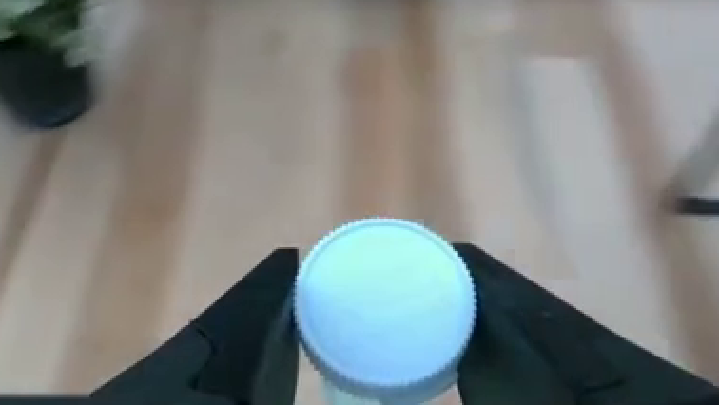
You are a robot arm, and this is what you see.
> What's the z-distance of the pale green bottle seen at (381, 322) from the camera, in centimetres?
8.9
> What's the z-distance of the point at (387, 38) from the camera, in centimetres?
45.6
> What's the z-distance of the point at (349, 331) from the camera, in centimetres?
8.9
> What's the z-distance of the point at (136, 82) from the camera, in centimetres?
42.1
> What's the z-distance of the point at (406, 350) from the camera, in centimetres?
8.7
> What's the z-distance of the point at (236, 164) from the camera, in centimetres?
38.0
